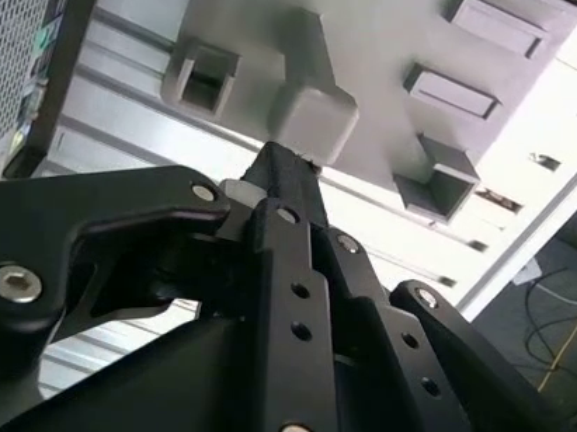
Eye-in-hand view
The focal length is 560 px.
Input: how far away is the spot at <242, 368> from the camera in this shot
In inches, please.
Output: 3.2 inches.
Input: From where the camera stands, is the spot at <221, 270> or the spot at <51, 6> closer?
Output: The closer one is the spot at <221, 270>.
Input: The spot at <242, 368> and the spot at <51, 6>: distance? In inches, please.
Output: Just about 10.6 inches.
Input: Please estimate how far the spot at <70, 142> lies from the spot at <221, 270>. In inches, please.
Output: The distance is about 12.0 inches.
